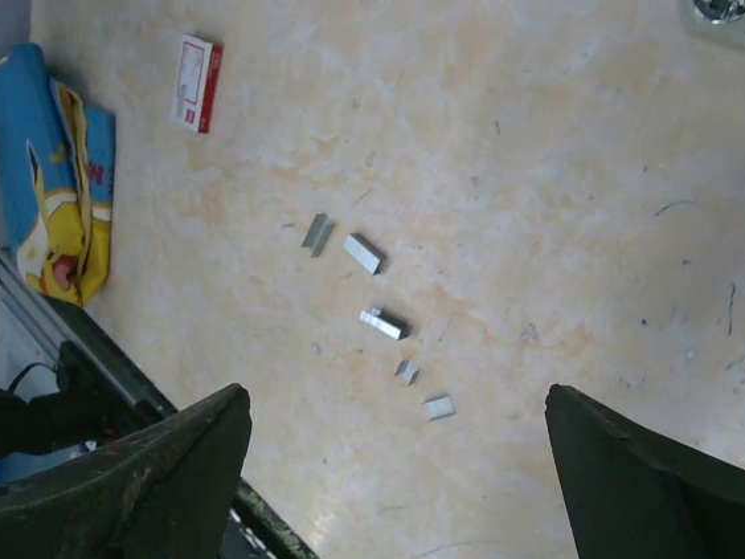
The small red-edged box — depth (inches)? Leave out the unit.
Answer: 16
